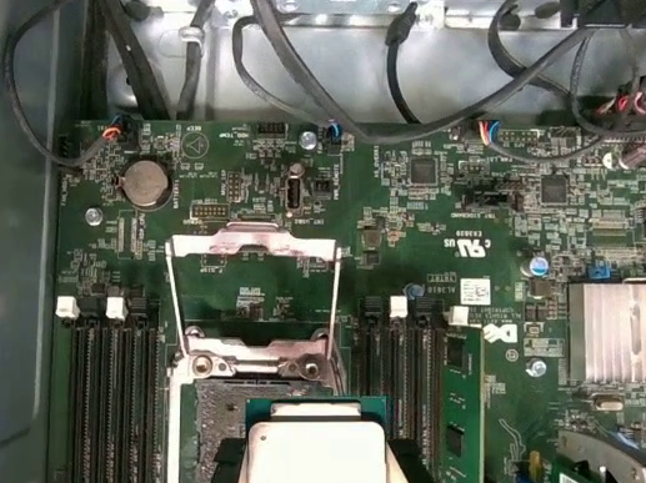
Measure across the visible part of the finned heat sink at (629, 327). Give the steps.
True size ≈ 4.1 cm
Endpoints: (629, 283), (629, 382)
Size in pixels = 382 − 283 = 99 px
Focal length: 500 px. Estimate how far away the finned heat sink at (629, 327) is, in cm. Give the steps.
Distance from the camera = focal length × true size / size in pixels = 500 × 4.1 / 99 = 20.7 cm
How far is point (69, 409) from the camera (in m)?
0.21
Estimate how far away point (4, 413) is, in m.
0.18
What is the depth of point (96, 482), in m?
0.21
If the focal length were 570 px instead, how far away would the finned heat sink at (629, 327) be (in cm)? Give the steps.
Distance from the camera = focal length × true size / size in pixels = 570 × 4.1 / 99 = 23.6 cm
